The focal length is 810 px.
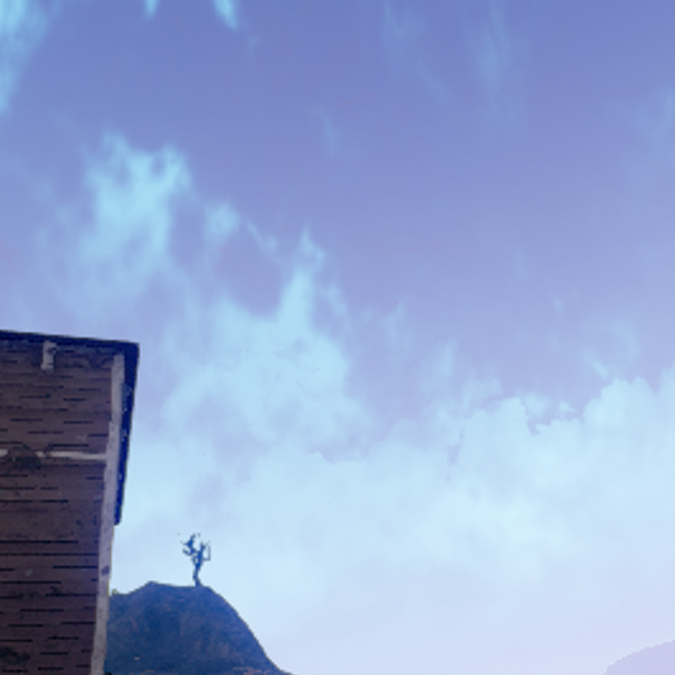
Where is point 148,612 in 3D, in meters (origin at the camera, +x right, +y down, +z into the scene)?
(-11.91, 18.71, 56.90)

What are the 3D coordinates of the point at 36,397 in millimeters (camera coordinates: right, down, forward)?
(-4712, 1097, 14818)

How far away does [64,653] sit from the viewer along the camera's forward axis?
12.7 metres

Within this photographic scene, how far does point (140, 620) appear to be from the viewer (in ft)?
184

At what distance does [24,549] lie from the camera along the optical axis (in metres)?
13.4

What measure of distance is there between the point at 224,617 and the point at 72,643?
1822 inches

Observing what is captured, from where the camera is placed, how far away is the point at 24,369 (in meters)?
15.1

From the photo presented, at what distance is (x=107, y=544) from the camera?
13653 mm

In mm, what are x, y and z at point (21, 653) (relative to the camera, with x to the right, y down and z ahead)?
(-4326, 4603, 12538)

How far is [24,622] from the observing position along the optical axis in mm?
12780

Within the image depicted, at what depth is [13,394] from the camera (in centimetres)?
1475

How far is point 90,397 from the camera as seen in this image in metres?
15.0

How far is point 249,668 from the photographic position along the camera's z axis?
5122 cm
